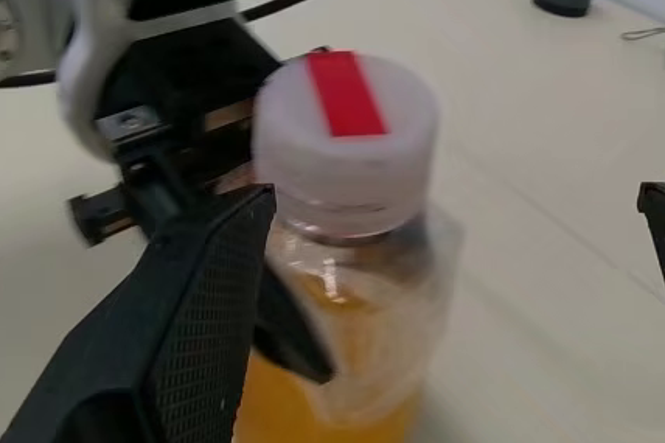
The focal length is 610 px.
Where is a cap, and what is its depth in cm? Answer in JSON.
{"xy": [344, 184], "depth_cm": 12.5}
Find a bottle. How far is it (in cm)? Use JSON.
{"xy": [347, 122], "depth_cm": 12.9}
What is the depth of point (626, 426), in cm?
26.4
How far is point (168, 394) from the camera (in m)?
0.062
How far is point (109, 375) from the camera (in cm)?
5.8
